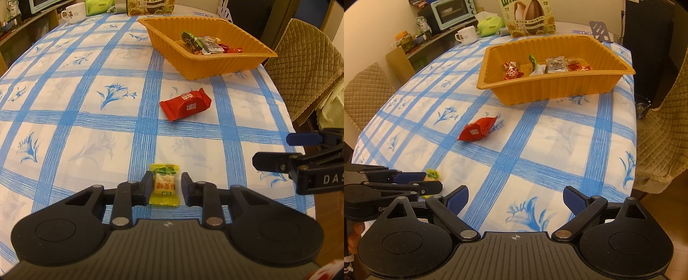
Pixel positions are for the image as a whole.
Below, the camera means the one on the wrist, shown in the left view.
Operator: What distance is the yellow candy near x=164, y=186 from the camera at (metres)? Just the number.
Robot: 0.151
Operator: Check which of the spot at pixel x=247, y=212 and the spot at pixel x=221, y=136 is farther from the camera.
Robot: spot at pixel x=221, y=136
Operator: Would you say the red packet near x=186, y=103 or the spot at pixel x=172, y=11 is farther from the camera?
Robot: spot at pixel x=172, y=11
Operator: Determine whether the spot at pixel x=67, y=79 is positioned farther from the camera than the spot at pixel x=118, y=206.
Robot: Yes
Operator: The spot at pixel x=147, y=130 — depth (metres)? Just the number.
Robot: 0.209
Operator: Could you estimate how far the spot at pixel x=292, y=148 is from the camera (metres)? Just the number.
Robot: 0.217
